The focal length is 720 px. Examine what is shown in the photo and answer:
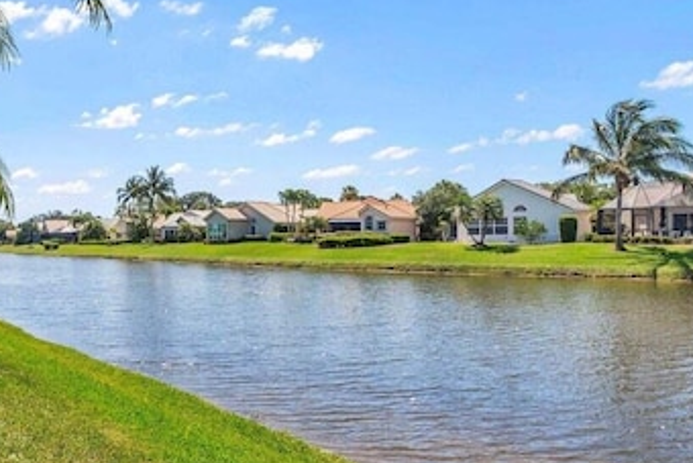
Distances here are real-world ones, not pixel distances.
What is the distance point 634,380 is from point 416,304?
14.1 metres

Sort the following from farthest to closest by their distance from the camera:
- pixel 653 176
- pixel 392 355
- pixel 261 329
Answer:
pixel 653 176
pixel 261 329
pixel 392 355

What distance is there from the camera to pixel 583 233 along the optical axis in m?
66.5

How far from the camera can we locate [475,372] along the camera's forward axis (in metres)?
17.1

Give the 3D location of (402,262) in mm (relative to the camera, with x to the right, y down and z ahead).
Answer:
(3659, 2145, 50761)

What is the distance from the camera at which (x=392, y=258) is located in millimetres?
53399

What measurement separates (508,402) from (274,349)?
7.46 meters

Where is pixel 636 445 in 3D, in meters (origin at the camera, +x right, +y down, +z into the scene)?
(4.40, 3.32, 11.92)

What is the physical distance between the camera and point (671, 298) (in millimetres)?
32134

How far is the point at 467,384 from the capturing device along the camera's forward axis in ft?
52.1

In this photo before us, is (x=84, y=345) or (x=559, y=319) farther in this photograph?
(x=559, y=319)

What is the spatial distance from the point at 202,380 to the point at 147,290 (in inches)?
912

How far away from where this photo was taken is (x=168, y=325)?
24.7 metres

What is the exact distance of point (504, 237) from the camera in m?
63.9

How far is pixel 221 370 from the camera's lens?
56.3 feet

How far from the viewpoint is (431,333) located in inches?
896

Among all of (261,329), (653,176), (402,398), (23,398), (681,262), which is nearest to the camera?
(23,398)

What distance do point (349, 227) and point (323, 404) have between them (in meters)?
66.8

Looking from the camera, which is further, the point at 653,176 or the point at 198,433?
the point at 653,176

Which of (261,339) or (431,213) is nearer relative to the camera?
(261,339)

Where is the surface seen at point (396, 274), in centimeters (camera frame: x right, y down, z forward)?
(303, 280, 4739)

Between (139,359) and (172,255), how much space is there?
55.4 m

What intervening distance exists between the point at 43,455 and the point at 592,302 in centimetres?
2756
